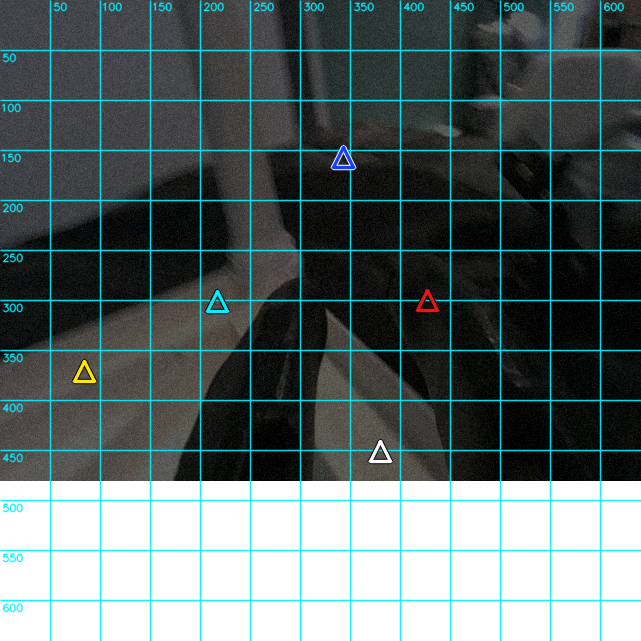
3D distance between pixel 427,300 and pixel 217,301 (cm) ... 22
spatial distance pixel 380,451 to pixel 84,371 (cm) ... 18
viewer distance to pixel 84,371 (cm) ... 24
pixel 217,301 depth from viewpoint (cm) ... 28
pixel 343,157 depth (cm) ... 52
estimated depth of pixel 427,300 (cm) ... 8
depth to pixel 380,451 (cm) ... 19
